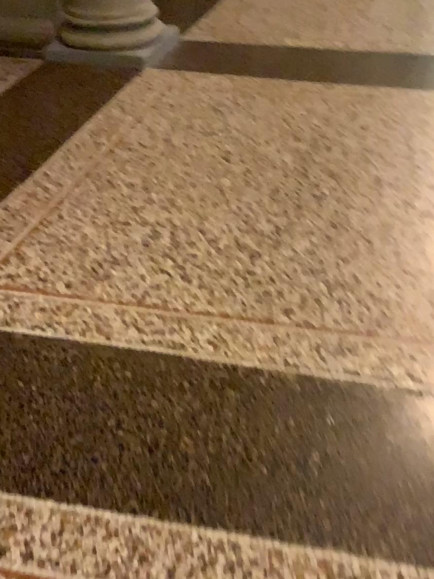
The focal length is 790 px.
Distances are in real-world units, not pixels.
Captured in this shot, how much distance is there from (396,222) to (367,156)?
0.58 m

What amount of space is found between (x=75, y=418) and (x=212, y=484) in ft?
1.29

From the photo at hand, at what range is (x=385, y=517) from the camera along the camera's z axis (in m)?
1.57

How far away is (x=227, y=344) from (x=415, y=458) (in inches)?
23.9

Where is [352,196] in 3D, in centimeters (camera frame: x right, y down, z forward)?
(49, -33, 285)

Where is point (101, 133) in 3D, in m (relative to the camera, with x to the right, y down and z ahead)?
(-0.48, -0.65, 3.39)

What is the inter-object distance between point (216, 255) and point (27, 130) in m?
1.36

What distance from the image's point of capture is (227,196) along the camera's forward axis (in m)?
2.86

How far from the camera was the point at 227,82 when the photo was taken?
3.94 meters

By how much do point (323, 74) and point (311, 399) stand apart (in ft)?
8.38

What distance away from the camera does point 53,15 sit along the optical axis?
4.16 metres

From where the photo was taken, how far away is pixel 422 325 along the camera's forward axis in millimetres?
2150

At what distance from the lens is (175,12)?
5.00m

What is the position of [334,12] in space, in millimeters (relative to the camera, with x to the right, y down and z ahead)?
(742, -1742, 5077)

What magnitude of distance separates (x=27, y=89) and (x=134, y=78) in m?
0.51

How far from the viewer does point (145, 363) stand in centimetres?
204

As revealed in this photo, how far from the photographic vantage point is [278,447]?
1752 millimetres

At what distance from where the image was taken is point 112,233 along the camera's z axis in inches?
104
